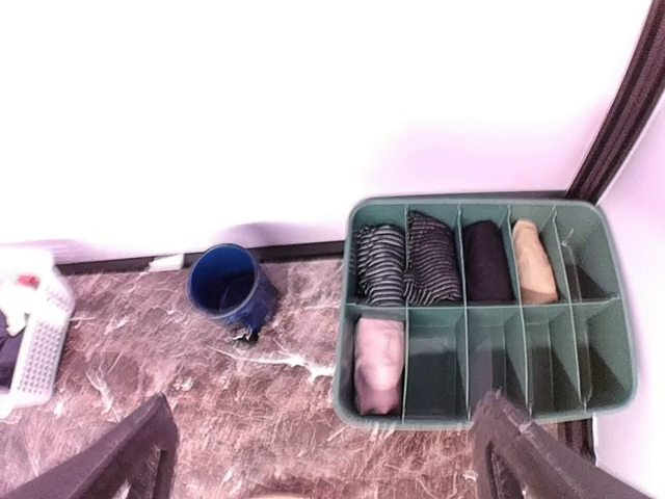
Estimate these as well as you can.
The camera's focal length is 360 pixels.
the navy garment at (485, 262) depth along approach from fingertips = 247 millimetres
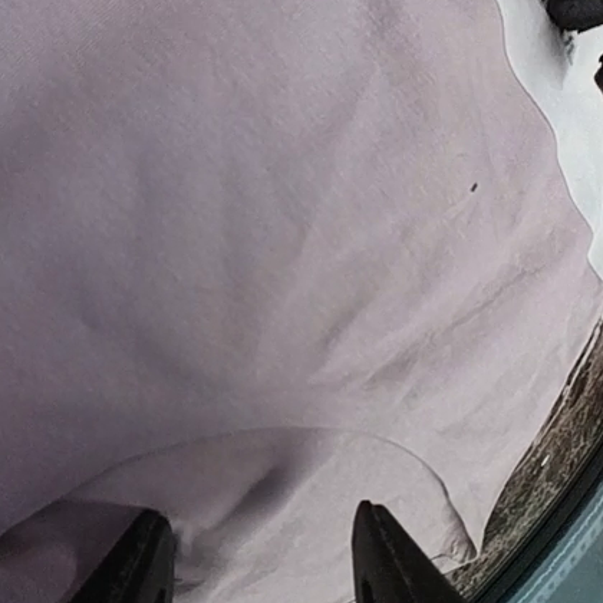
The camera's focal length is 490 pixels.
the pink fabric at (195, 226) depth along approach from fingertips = 15 millimetres
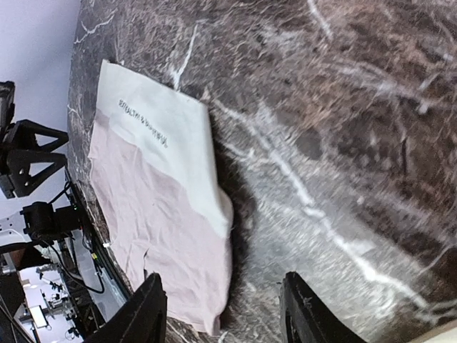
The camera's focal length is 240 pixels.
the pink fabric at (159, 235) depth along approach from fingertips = 132 millimetres
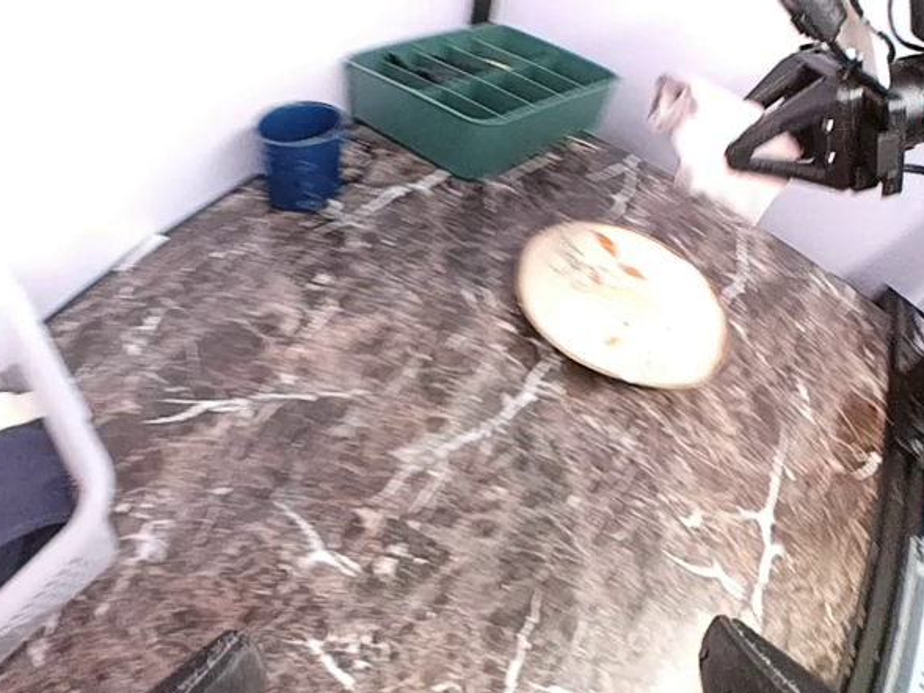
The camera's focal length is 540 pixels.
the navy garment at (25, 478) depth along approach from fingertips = 156 millimetres
